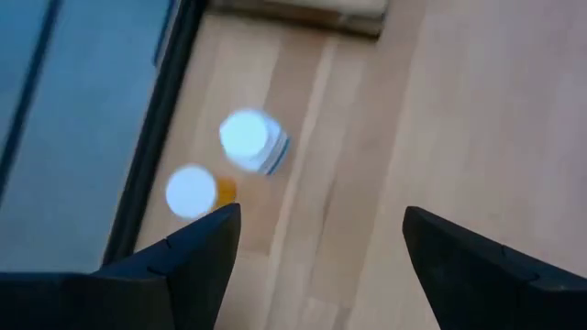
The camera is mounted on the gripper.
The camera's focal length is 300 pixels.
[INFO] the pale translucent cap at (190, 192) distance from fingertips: 7 inches
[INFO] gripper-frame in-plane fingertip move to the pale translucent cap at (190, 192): left 4 inches and down 2 inches
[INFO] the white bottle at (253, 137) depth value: 9 inches
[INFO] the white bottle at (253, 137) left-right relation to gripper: left
